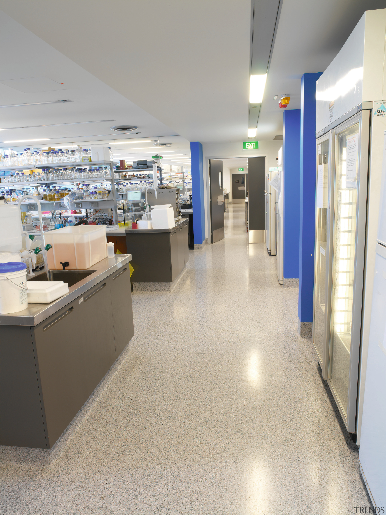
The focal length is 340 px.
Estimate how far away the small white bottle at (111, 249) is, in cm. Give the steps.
Endpoints: (109, 242), (111, 257)
True span ~ 15.6 cm
Apparent span = sqrt((111 - 109)**2 + (257 - 242)**2) = 15 px
Distance = focal length * true span / apparent span = 340 * 15.6 / 15 = 353.6 cm
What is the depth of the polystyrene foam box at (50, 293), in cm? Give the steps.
Endpoints: (26, 291), (68, 291)
True span ~ 24.8 cm
Apparent span = 68 - 26 = 42 px
Distance = focal length * true span / apparent span = 340 * 24.8 / 42 = 200.8 cm
